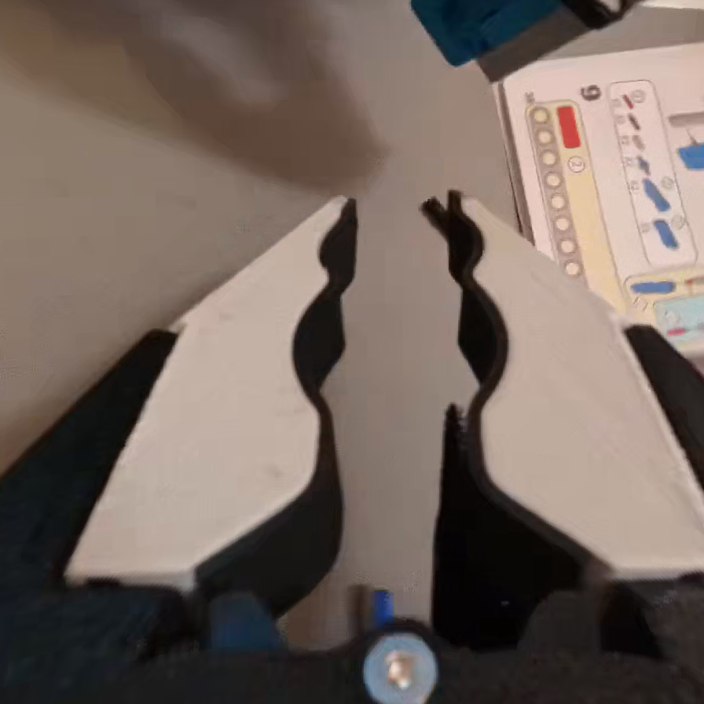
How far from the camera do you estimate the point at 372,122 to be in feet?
0.71

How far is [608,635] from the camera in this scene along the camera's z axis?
67mm

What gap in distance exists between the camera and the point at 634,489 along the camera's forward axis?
71 millimetres

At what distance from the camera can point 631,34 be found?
0.22m

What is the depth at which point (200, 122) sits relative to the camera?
0.21m

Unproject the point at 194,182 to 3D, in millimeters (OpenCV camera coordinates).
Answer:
(-52, -60, 215)

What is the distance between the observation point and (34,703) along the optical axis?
0.06m

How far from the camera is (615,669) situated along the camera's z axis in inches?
2.12

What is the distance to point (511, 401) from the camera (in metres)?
0.08

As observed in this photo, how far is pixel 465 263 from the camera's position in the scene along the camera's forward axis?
120 mm
